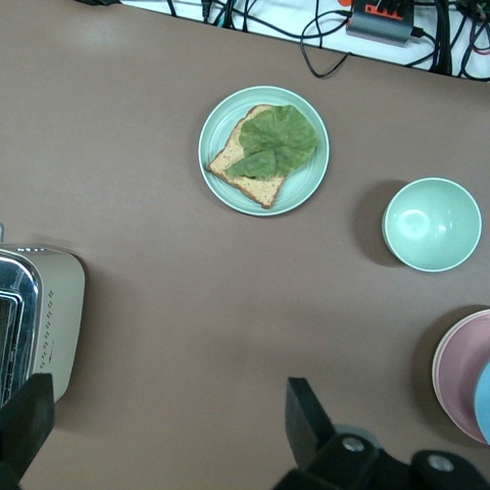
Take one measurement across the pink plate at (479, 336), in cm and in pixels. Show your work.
Actual span ≈ 17.1 cm
Edge pixels: (453, 420), (487, 309)
Apparent span = √((487 − 453)² + (420 − 309)²) = 116 px
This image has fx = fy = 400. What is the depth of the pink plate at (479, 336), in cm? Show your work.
Depth = focal length × actual span / apparent span = 400 × 17.1 / 116 = 59.0 cm
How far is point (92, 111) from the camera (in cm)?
64.7
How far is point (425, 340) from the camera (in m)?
0.615
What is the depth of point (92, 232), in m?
0.648
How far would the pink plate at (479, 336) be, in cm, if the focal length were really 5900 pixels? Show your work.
Depth = focal length × actual span / apparent span = 5900 × 17.1 / 116 = 869.7 cm
